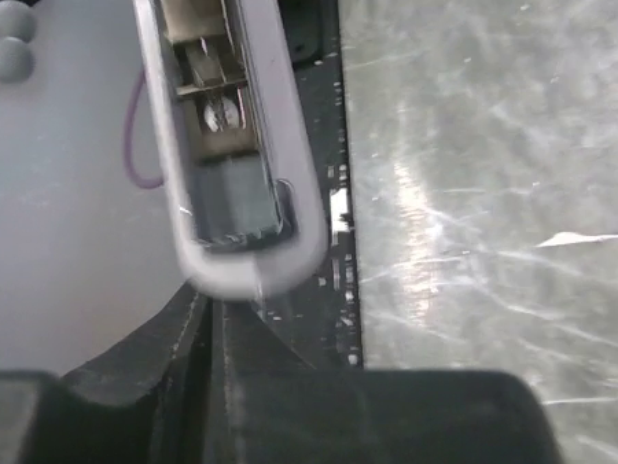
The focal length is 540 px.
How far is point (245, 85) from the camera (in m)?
0.112
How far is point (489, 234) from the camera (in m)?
0.305
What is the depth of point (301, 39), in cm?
40.5
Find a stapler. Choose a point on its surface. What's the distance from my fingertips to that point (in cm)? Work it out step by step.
Where the fingertips would meet: pixel (214, 279), depth: about 14.9 cm
Stapler: pixel (249, 229), depth: about 10.2 cm
Ahead = object depth - fingertip depth = 10.2 - 14.9 = -4.7 cm
Right of the fingertips: about 0.8 cm
Down from the fingertips: about -1.5 cm
Straight-line distance = sqrt(ahead^2 + right^2 + down^2) = sqrt((-4.7)^2 + 0.8^2 + (-1.5)^2) = 5.0 cm
